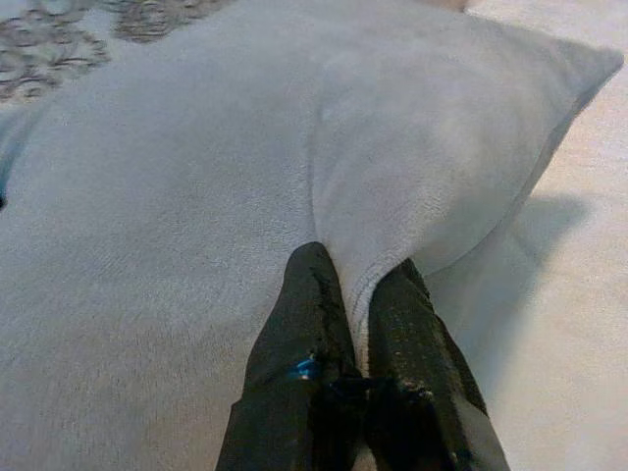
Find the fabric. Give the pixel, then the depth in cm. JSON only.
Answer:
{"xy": [358, 284], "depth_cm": 7.3}

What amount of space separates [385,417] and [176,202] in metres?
0.085

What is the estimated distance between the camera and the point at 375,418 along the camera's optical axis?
6.3 centimetres

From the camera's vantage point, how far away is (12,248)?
0.119 metres

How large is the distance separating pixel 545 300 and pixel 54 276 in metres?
0.276

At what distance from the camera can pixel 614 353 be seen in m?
0.226

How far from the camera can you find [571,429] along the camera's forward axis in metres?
0.207

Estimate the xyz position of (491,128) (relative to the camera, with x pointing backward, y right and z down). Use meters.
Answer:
(-0.117, 0.053, -0.031)

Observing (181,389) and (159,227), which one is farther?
(159,227)

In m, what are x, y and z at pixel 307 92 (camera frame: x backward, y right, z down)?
(-0.130, -0.002, -0.046)

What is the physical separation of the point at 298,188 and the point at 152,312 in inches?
2.01

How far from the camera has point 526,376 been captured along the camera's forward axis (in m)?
0.233

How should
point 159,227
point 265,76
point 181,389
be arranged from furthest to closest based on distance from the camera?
point 265,76, point 159,227, point 181,389

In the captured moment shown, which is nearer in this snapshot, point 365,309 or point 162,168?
point 365,309

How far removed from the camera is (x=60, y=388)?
93 millimetres

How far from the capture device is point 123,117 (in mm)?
141

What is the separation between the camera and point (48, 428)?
0.292 ft

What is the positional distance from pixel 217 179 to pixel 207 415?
6.6 cm
